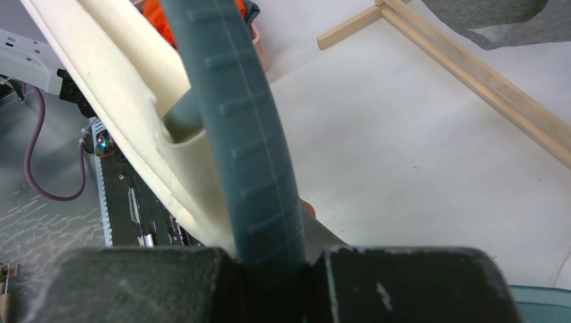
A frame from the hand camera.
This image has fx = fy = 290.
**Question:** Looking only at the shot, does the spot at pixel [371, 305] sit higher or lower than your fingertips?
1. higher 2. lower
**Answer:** 2

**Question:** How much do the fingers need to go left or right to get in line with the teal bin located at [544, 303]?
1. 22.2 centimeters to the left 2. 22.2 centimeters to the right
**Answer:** 2

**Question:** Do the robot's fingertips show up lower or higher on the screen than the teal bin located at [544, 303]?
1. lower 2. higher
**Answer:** 2

